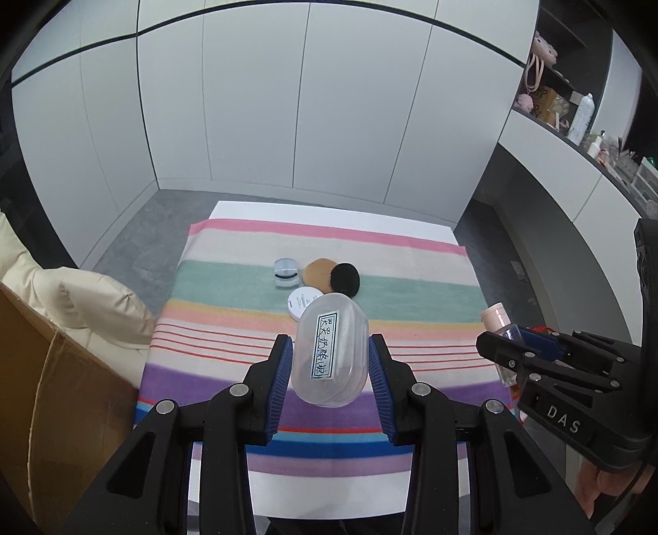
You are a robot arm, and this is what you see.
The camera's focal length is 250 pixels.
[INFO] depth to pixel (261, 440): 6.3 centimetres
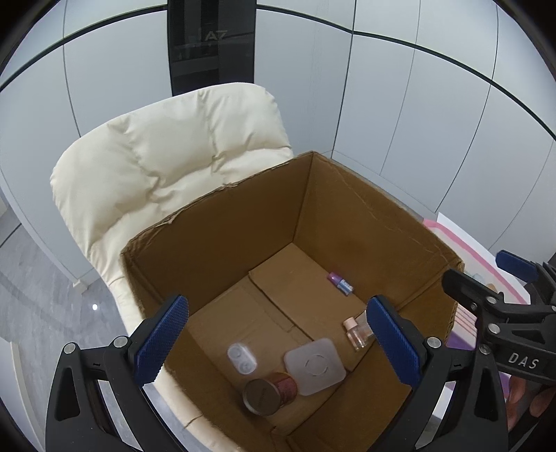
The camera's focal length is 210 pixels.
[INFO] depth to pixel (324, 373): 26.5 centimetres
